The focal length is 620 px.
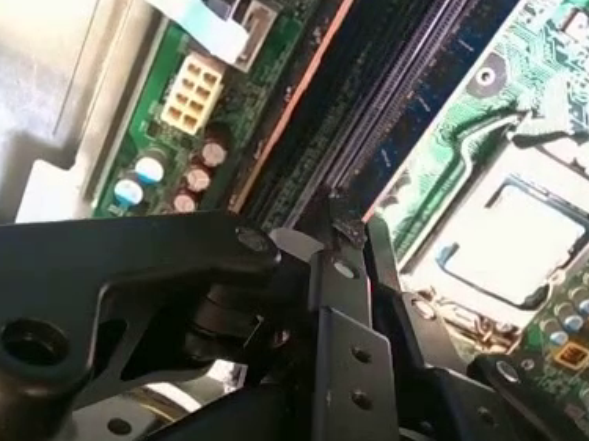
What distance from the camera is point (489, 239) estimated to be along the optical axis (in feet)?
0.62

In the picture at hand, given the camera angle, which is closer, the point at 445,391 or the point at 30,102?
the point at 445,391

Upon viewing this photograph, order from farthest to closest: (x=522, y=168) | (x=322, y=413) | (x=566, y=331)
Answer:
(x=566, y=331)
(x=522, y=168)
(x=322, y=413)

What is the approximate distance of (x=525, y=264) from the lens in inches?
7.53

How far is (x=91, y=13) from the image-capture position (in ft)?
0.60

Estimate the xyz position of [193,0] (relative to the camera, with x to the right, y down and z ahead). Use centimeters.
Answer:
(-2.3, -5.0, 14.6)

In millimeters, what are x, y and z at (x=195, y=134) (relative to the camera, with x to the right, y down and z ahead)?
(-26, -23, 170)

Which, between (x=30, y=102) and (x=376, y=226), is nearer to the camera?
(x=376, y=226)

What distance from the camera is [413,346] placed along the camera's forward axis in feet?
0.36

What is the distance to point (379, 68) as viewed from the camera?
0.17 m

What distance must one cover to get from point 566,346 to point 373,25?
0.406 ft

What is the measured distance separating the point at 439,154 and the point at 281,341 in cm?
9.4

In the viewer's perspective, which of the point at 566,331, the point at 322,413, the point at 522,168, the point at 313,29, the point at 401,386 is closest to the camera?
the point at 322,413

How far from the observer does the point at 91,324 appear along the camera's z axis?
0.08 metres

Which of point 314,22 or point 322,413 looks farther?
point 314,22

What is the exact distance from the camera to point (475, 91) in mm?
172

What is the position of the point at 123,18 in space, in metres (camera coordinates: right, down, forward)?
(-0.048, -0.057, 0.182)

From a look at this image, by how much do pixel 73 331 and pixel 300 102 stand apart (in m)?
0.11

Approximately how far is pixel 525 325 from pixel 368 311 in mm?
115

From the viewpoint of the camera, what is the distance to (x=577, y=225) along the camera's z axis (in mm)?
185

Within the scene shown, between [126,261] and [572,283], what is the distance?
15.4cm

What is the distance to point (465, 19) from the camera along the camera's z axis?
0.16 metres
